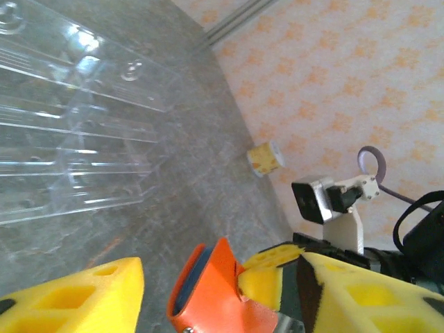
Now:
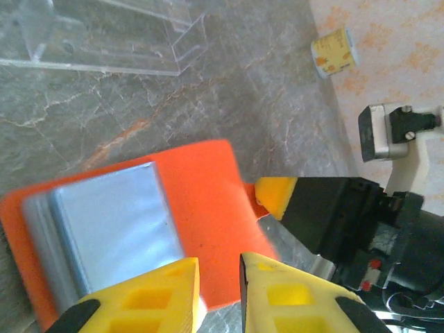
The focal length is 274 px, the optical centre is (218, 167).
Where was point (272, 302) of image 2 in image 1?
on the gripper
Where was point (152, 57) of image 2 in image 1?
[124, 194]
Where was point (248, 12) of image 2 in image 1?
[192, 144]
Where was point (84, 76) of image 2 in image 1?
[83, 215]
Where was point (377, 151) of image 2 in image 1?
moved
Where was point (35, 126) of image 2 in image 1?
[55, 252]
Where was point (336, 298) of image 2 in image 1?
on the gripper
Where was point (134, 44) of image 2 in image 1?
[113, 187]
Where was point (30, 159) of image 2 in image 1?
[51, 273]
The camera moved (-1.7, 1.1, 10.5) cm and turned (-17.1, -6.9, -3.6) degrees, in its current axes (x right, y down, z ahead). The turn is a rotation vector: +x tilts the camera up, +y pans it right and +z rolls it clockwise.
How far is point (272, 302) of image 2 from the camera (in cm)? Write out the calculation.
Same point in image 1: it moves with the camera, so can't triangulate
Depth ~ 6.7 cm
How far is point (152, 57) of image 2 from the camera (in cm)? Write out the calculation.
Same point in image 1: (124, 194)
Lens distortion: small
With the camera's turn undone = (124, 194) rotated by (17.1, 6.9, 3.6) degrees = (160, 107)
Disparity in y = 107 - 57 = 50 px
Pixels from centre = 107 - 167 = -60 px
Depth = (focal length * move down - pixels from centre * move ahead) / disparity = (274 * 1.1 - (-60) * 10.5) / 50 = (301.4 - (-630)) / 50 = 931.4 / 50 = 18.6 cm
